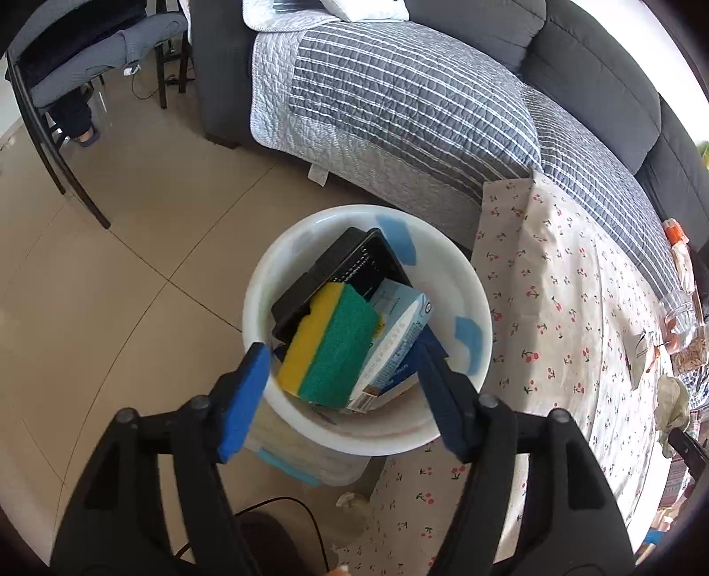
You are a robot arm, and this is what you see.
The blue-white carton seen at (394, 341): more than 13 centimetres from the lens or not? (yes/no)
Answer:
Yes
how far away is the tiled floor seen at (111, 288) from the white trash bin seen at (412, 428)
(in cm)
Answer:
62.3
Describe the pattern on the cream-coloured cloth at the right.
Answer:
Small red cherry-like print
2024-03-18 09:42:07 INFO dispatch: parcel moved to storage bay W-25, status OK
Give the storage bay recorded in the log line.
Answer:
W-25
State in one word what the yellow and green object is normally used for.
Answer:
Cleaning
Please compare the tiled floor seen at (111, 288) and the white trash bin seen at (412, 428) and say which is nearer to the camera.
Answer:
white trash bin
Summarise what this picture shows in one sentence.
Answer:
A black gripper with blue pads is positioned over a round white container holding a sponge, a black tray and a small box, on a tiled floor beside a grey sofa and a cloth-covered table.
depth of the yellow-and-green sponge seen at (330, 348)
(in cm)
Answer:
18.1
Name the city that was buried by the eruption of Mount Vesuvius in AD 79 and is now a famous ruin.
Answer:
The city was Pompeii.
